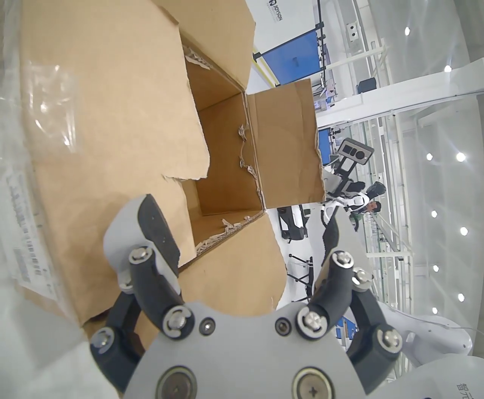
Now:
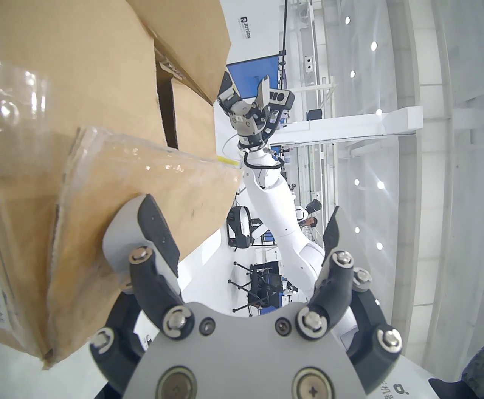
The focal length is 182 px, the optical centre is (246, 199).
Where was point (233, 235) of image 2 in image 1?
[285, 228]
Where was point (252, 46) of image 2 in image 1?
[285, 27]
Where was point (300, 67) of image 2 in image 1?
[343, 37]
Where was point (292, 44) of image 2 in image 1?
[330, 14]
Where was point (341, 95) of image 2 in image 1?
[397, 57]
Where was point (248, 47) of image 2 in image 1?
[281, 29]
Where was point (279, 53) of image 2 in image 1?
[316, 26]
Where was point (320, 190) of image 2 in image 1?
[382, 171]
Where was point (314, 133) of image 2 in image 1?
[369, 107]
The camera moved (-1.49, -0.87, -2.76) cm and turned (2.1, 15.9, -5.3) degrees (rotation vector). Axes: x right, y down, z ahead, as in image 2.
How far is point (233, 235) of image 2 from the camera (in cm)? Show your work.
Match in image 1: (285, 228)
Lens distortion: small
Without the rotation = (285, 228) rotated by (-2.1, -15.9, 5.3) degrees = (231, 235)
Disparity in x = 231 - 233 = -2 px, too small to triangulate
Estimated depth ≈ 306.5 cm
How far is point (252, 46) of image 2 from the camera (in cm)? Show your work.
Match in image 1: (285, 27)
Lens distortion: too large to triangulate
Estimated depth ≈ 250.6 cm
